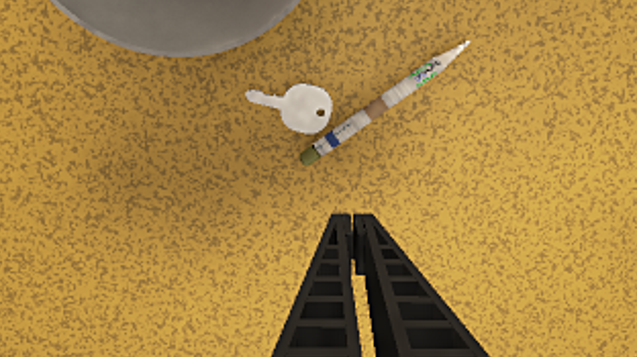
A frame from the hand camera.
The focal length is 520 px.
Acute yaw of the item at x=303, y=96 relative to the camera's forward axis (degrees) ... 72
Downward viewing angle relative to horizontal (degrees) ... 69
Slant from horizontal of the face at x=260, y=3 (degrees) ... 59
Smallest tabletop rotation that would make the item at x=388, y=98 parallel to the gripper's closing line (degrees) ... 37
